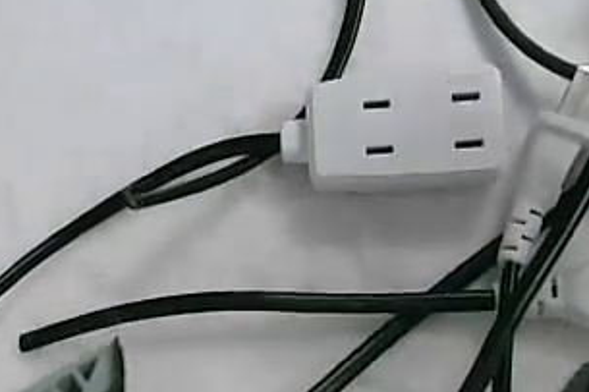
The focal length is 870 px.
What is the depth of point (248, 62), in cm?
24.0
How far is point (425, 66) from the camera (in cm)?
22.9
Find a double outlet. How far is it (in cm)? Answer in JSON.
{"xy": [404, 130], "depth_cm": 20.7}
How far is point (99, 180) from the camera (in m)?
0.241
